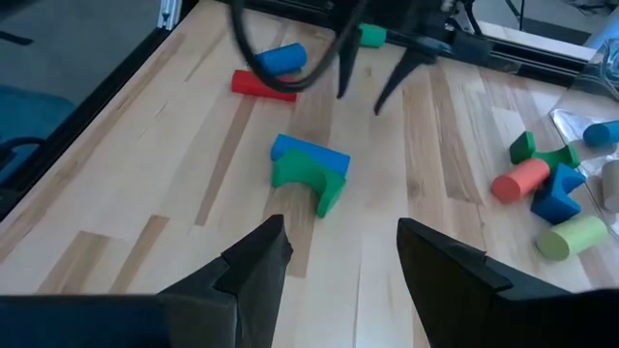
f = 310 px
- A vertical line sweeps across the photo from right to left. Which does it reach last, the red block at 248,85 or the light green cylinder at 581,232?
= the red block
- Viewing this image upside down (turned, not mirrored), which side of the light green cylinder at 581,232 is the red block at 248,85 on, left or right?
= right
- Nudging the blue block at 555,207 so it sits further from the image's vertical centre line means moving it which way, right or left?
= right
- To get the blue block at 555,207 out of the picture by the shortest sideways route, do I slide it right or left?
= right
